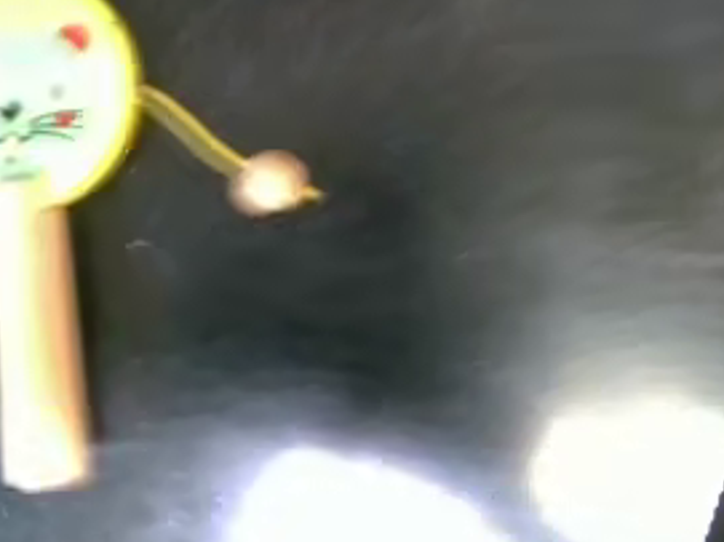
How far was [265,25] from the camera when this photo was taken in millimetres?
175

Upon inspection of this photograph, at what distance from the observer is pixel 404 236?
17.7 centimetres

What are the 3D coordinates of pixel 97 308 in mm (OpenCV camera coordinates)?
(-55, 8, 178)

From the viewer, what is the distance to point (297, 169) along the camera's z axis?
17.5 centimetres

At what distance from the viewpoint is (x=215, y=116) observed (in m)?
0.18

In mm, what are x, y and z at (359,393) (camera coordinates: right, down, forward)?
(-1, 24, 179)

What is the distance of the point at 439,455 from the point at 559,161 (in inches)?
2.50

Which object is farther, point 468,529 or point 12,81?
point 468,529

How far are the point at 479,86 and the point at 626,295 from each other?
0.166ft

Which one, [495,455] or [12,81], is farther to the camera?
[495,455]

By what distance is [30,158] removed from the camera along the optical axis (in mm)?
158

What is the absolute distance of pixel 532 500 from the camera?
0.18 metres

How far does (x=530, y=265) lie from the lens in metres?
0.18

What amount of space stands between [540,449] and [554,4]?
0.09 meters

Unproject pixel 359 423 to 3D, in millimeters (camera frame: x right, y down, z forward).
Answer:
(-1, 30, 179)

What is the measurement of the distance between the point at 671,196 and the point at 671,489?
0.06 meters

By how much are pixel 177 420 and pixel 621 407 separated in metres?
0.09

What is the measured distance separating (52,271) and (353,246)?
59 mm

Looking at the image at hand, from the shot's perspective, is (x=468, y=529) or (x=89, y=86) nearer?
(x=89, y=86)

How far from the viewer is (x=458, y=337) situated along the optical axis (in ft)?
0.59

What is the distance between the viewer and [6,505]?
18.0 centimetres
